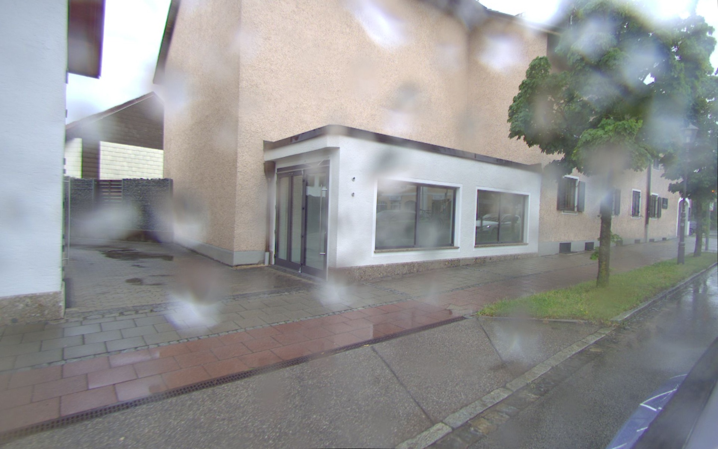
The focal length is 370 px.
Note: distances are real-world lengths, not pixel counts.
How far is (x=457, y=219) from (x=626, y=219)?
12.9m

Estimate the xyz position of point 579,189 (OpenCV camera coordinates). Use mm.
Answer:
(8799, -1150, 14489)

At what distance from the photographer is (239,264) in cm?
958

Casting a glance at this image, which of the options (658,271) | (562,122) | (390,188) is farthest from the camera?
(390,188)

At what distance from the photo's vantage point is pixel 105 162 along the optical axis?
30.5 meters

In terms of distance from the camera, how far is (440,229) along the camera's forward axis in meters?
13.9

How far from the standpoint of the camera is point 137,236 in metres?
15.3

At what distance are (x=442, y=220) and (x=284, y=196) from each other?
21.3 feet

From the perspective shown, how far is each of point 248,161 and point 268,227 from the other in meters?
1.74

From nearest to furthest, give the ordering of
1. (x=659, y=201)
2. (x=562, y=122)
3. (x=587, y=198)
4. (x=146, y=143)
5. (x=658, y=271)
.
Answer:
(x=562, y=122)
(x=658, y=271)
(x=587, y=198)
(x=659, y=201)
(x=146, y=143)

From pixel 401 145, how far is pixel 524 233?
22.8ft

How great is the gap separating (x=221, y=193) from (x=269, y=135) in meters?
2.07

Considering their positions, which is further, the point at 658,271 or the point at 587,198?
the point at 587,198

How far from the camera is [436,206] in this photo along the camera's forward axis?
13726 millimetres

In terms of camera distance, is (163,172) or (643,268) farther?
(163,172)

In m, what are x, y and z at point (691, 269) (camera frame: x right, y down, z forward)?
(8.64, 1.23, 9.52)

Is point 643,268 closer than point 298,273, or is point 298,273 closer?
point 298,273

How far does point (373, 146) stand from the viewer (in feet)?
26.0

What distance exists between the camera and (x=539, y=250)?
1257 centimetres

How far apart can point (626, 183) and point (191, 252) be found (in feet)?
63.0

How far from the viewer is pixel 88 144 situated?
96.8 feet

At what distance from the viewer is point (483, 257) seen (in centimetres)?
1055

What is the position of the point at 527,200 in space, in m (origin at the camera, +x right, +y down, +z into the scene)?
(5.70, -0.63, 12.21)
